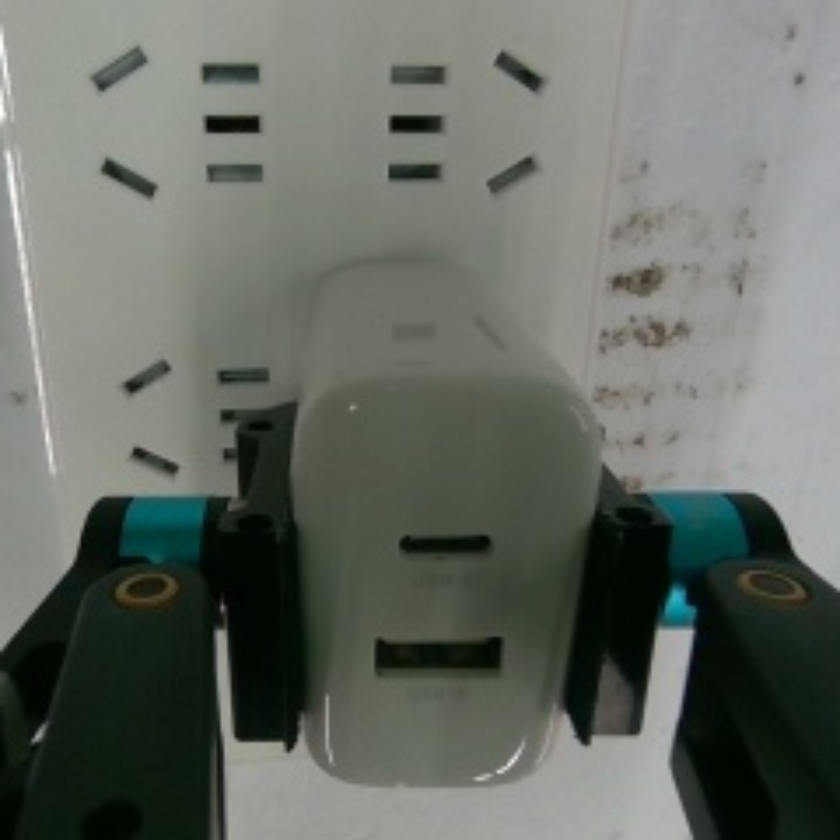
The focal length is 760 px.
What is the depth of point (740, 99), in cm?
13.6
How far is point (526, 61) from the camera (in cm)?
10.2
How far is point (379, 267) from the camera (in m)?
0.110
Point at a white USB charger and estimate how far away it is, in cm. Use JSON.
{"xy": [446, 526], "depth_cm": 7.5}
